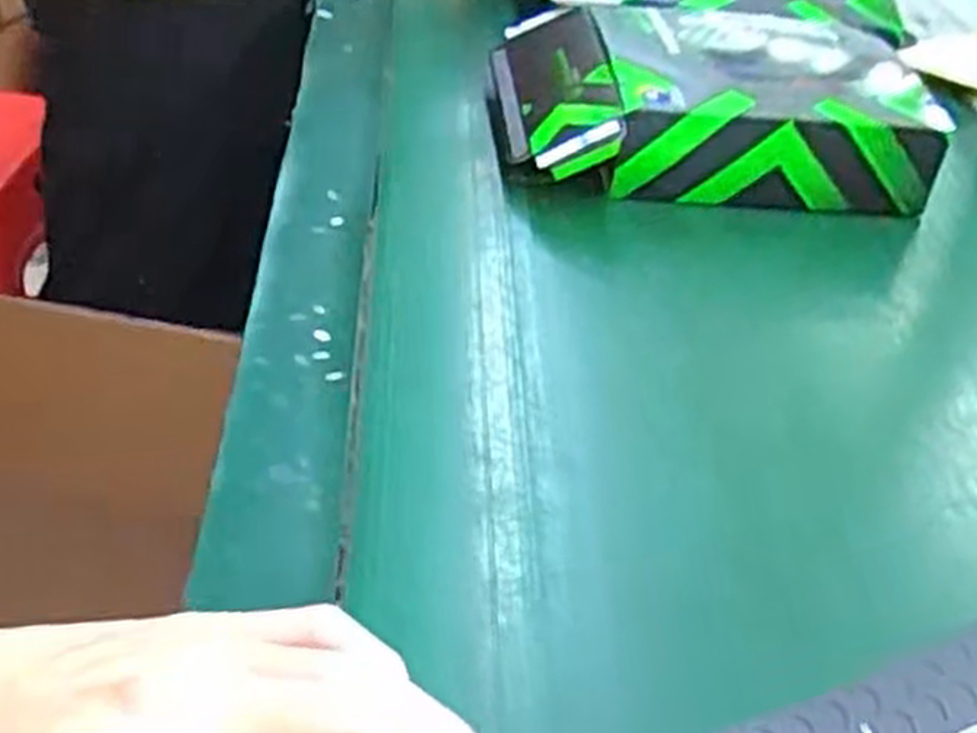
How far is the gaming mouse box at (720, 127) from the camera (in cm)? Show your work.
Edges: (489, 100), (953, 124)
Real size ≈ 27.5 cm
Size in the image = sqrt((953 - 489)^2 + (124 - 100)^2) = 465 px
Focal length ≈ 1160 px
Depth = focal length * real size / size in the image = 1160 * 27.5 / 465 = 68.6 cm
